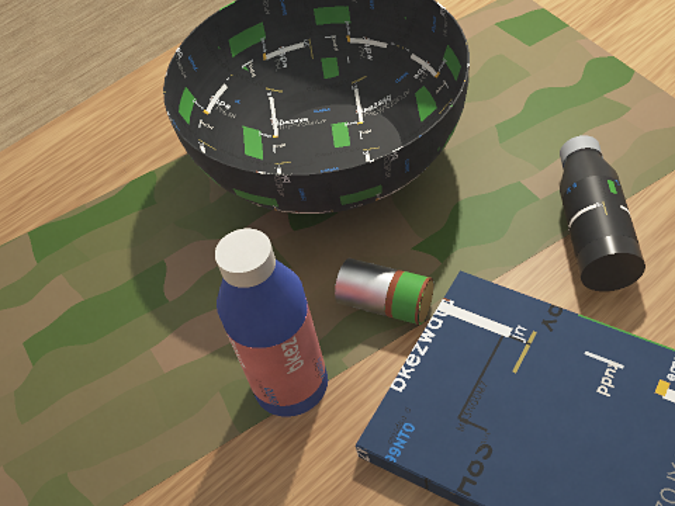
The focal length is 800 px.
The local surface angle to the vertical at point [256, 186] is 6 deg.
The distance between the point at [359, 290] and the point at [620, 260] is 0.174 m.
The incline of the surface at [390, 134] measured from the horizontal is 1 deg.
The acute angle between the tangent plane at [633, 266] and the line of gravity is 0 deg.
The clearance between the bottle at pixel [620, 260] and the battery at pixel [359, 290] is 0.099 m.
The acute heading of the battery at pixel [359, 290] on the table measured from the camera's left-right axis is 23 deg.
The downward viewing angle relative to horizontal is 50 deg.
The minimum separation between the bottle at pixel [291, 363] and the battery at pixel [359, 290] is 0.038 m.
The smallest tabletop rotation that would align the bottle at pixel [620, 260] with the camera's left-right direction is 89 deg.
